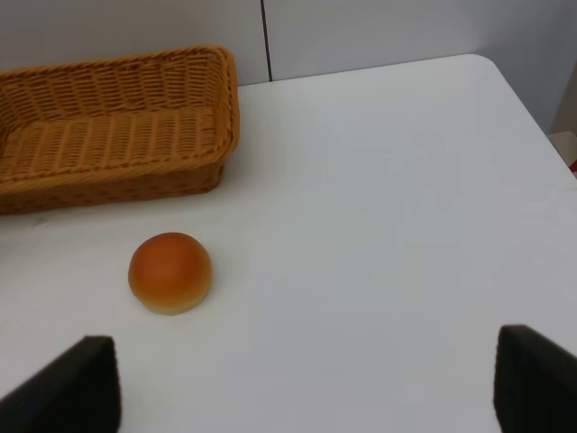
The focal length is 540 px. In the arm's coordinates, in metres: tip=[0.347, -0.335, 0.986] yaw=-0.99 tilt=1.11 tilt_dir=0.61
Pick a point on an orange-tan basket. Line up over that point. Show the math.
Orange-tan basket: pixel (108, 176)
Spot straight below the gripper: below the image
Gap right in the image ≈ -0.170 m
Gap up in the image ≈ 0.288 m
Image right, in the arm's axes = (cos(yaw), sin(yaw)) = (cos(-0.99), sin(-0.99)) = (0.549, -0.836)
Image up, in the arm's axes = (-sin(yaw), cos(yaw)) = (0.836, 0.549)
Move = gap right × image right + gap up × image up = -0.170 × (0.549, -0.836) + 0.288 × (0.836, 0.549) = (0.147, 0.300) m
Goal = tip + move = (0.347, -0.335) + (0.147, 0.300) = (0.494, -0.035) m
Length of the move = √(0.147² + 0.300²) = 0.334 m
Already lined up (within 0.02 m)? 0.334 ≥ 0.02, so no
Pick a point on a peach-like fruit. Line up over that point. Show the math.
Peach-like fruit: pixel (169, 272)
Spot straight below the gripper: below the image
Gap right in the image ≈ -0.106 m
Gap up in the image ≈ 0.192 m
Image right, in the arm's axes = (cos(yaw), sin(yaw)) = (cos(-0.99), sin(-0.99)) = (0.549, -0.836)
Image up, in the arm's axes = (-sin(yaw), cos(yaw)) = (0.836, 0.549)
Move = gap right × image right + gap up × image up = -0.106 × (0.549, -0.836) + 0.192 × (0.836, 0.549) = (0.102, 0.194) m
Goal = tip + move = (0.347, -0.335) + (0.102, 0.194) = (0.449, -0.141) m
Length of the move = √(0.102² + 0.194²) = 0.219 m
Already lined up (within 0.02 m)? 0.219 ≥ 0.02, so no
